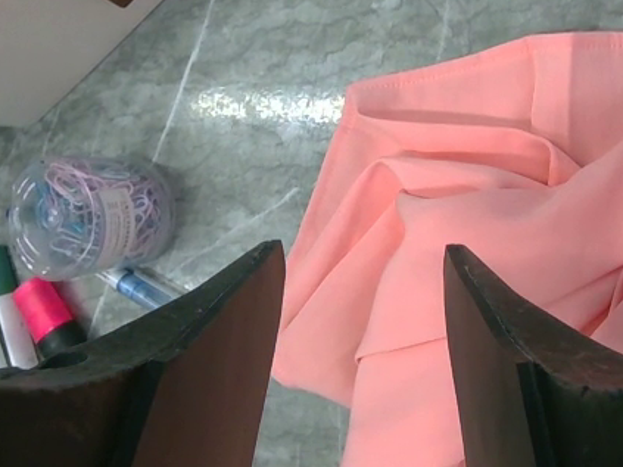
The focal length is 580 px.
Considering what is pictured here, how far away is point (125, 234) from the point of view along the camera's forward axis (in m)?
0.287

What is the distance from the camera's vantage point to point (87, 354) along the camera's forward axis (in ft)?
0.276

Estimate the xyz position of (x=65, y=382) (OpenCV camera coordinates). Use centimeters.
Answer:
(-2.5, 1.5, 6.5)

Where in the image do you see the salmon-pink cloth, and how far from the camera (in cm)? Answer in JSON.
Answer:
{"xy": [561, 202], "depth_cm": 18.9}

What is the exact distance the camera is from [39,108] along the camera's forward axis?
345 mm

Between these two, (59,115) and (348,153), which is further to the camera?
(59,115)

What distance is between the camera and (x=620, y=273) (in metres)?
0.188

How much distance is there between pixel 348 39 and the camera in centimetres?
26.5

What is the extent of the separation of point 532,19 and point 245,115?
14.5 cm

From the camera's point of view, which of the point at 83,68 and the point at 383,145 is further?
the point at 83,68

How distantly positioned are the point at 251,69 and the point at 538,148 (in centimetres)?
14.7

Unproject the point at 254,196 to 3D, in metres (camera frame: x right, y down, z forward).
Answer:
(-0.028, -0.019, 0.296)

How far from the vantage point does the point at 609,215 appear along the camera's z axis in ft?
0.623

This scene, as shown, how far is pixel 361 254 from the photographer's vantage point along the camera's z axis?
0.838 feet

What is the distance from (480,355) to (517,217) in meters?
0.111

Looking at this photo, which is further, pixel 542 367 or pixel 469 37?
pixel 469 37

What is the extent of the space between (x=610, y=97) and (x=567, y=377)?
183 mm

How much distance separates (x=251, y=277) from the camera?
12.0 cm
